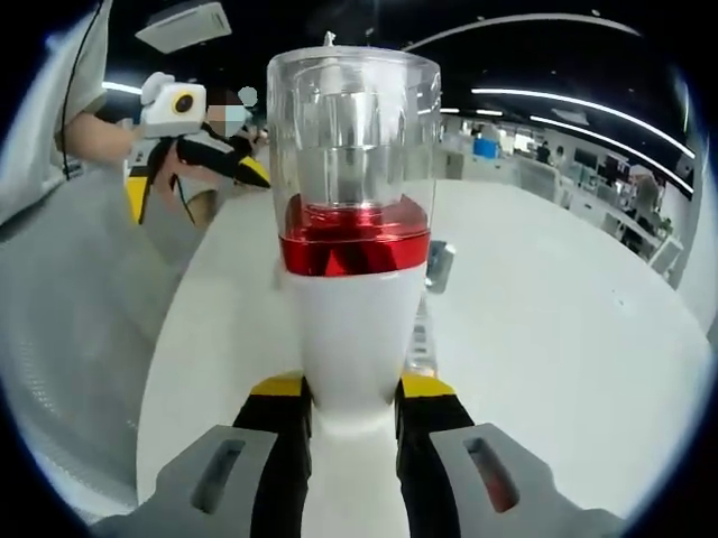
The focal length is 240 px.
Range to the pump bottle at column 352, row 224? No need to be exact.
Estimated at 5 cm.

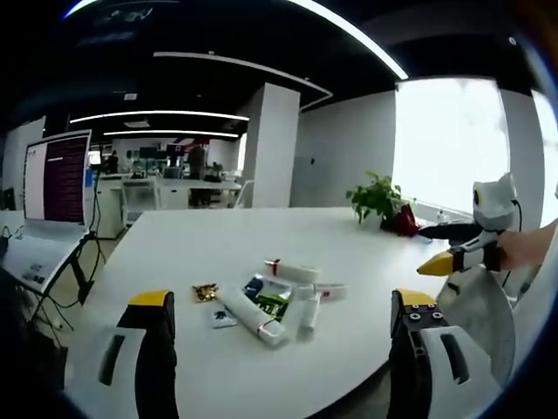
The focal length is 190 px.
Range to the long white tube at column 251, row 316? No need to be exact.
Estimated at 30 cm.

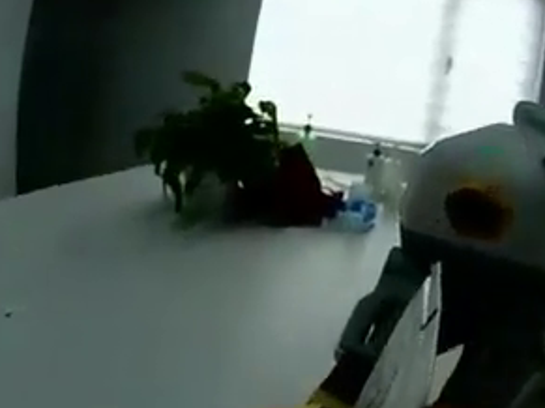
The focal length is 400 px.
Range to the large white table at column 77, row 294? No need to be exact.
Estimated at 55 cm.

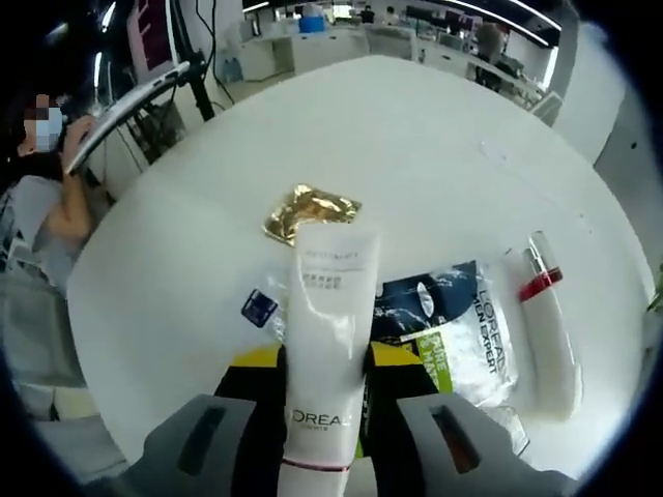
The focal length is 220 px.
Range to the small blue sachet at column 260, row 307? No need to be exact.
Estimated at 15 cm.

